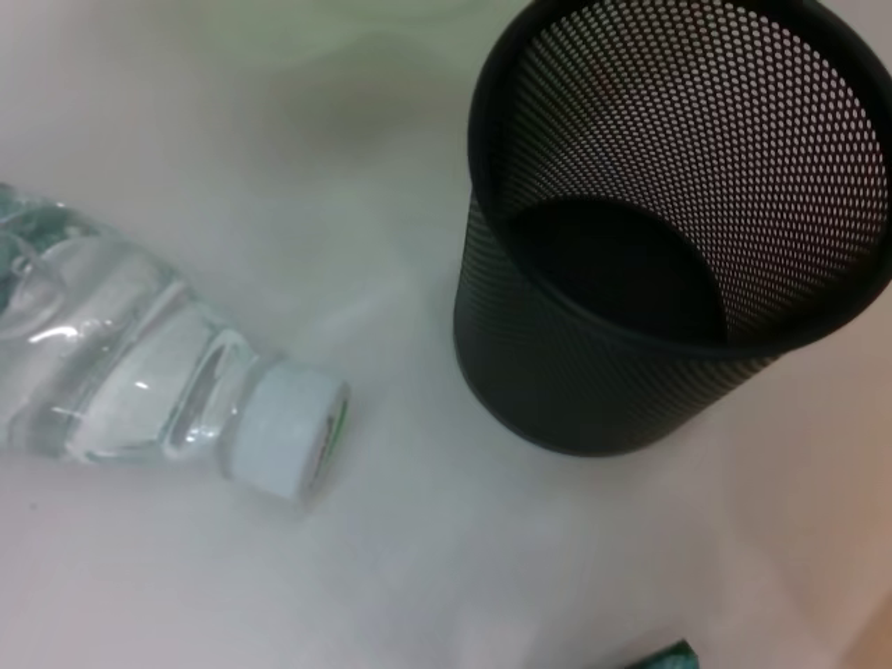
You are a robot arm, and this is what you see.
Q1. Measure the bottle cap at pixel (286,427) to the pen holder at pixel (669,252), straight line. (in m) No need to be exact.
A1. Somewhere around 0.13 m.

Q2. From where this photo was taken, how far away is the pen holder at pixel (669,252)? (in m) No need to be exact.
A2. Roughly 0.26 m.

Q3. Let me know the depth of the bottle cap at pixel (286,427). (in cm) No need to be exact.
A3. About 19 cm.

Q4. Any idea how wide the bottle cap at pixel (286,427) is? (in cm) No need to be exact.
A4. Approximately 2 cm.

